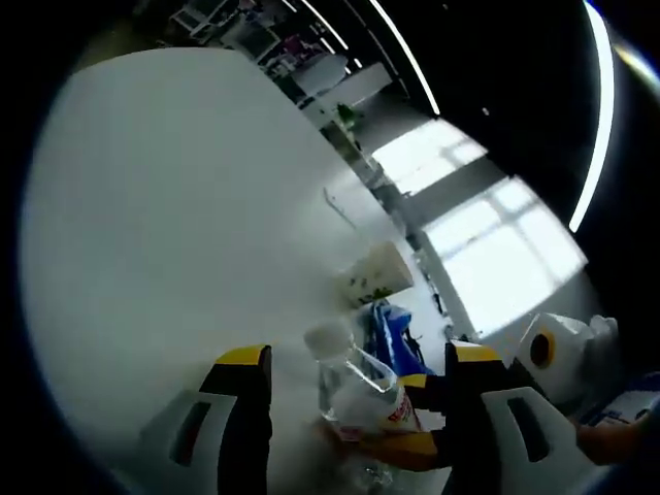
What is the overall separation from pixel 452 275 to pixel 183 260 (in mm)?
2770

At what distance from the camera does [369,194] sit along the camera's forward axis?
111.6 centimetres

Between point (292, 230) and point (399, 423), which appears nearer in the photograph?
point (399, 423)

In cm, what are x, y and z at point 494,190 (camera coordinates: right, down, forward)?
(207.4, -93.5, 259.5)

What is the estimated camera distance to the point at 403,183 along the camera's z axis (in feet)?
11.665

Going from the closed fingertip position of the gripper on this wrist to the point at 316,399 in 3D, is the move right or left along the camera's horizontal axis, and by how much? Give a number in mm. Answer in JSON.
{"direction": "left", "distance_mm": 25}

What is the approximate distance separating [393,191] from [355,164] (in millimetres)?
964

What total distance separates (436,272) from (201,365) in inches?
110.61

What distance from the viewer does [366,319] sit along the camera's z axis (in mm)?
296

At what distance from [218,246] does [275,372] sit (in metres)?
0.098

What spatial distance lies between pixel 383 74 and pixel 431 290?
5.363 meters

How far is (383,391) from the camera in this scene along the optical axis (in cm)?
11.4

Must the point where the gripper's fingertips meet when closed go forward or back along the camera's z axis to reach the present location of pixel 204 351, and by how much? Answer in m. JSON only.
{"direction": "back", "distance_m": 0.033}

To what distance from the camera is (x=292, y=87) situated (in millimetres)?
1881

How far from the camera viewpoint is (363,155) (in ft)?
10.463

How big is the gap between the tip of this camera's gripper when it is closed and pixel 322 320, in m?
0.088

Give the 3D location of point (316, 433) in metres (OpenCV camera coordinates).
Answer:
(-0.026, 0.129, 0.116)

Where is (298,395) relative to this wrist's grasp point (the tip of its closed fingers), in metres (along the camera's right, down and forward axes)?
(-0.035, 0.050, 0.005)

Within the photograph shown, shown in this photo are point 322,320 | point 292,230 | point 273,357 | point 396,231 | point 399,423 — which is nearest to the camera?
point 399,423

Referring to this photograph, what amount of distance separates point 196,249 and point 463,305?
8.700 ft

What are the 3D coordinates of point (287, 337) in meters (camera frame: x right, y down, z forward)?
(-0.050, 0.064, 0.155)

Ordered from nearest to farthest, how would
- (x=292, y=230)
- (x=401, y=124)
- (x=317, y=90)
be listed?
(x=292, y=230) < (x=317, y=90) < (x=401, y=124)

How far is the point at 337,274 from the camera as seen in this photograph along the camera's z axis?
292 millimetres

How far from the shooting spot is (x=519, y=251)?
211.1 cm

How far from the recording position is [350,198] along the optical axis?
0.622 meters

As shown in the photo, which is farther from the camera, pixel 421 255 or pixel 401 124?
pixel 401 124

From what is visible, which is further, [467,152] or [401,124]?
[401,124]
